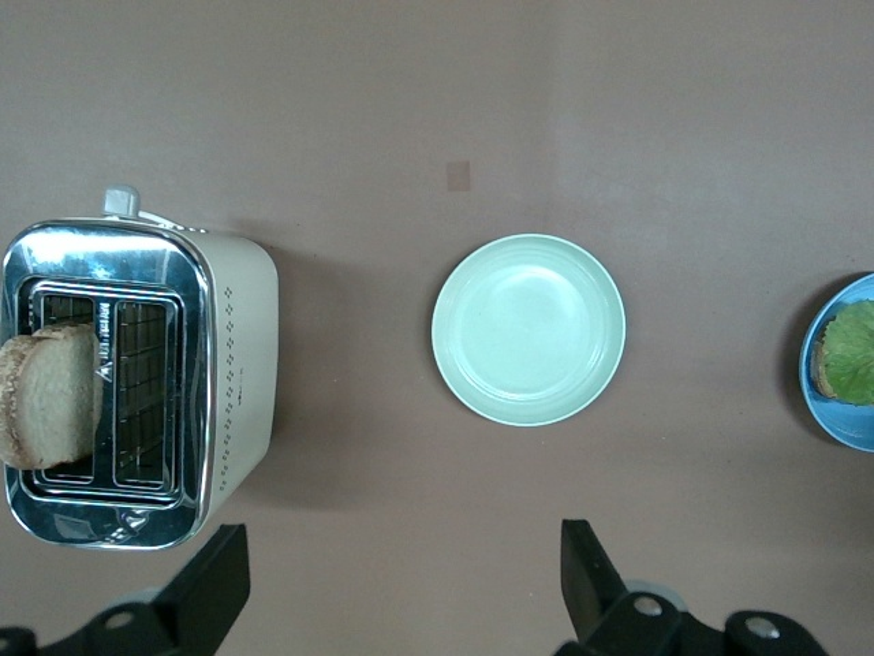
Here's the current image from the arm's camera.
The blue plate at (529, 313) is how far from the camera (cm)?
55.8 centimetres
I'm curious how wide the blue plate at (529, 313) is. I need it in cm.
20.0 centimetres
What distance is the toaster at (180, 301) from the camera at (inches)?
14.8 inches
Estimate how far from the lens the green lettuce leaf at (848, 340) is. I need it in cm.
54.0 centimetres
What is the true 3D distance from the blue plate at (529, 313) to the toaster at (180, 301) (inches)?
13.1 inches
